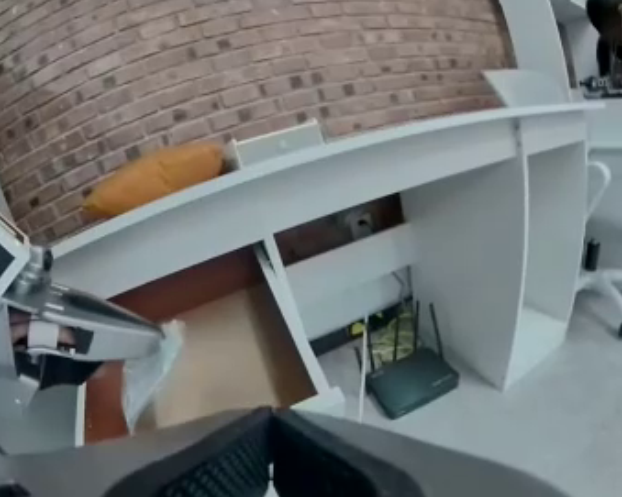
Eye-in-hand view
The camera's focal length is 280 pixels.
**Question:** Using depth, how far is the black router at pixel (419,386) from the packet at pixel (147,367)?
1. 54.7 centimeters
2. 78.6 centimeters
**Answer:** 2.

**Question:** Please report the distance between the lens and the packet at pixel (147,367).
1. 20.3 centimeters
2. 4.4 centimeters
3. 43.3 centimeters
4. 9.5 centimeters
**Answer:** 1.

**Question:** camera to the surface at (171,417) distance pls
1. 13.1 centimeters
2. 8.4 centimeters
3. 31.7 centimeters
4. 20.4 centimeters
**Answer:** 3.

